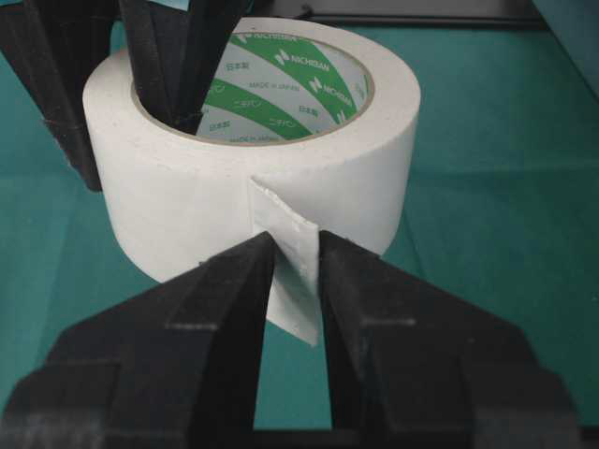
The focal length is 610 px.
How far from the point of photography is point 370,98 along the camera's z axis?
184 mm

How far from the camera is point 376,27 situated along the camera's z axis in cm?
65.4

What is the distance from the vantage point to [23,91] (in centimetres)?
53.9

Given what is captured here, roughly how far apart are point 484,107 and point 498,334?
1.666ft

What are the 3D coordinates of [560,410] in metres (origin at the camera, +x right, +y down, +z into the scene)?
(0.030, 0.020, 0.069)

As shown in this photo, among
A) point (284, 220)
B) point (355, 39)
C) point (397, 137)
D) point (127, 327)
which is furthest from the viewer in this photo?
point (355, 39)

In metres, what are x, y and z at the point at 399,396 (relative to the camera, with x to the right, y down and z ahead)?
(0.013, 0.020, 0.075)

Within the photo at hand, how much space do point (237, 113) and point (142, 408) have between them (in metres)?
0.180

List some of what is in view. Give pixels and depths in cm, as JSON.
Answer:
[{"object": "duct tape", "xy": [254, 179], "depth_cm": 15.1}]

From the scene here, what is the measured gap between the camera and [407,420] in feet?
0.230

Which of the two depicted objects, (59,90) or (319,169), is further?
(59,90)

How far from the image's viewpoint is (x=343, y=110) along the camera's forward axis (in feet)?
0.743

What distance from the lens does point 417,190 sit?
471mm

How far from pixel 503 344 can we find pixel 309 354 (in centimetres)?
28.6

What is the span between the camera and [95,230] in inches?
16.73

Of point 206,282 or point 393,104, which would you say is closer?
point 206,282

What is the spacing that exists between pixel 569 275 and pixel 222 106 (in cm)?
29.1

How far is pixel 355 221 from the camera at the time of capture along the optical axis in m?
0.171
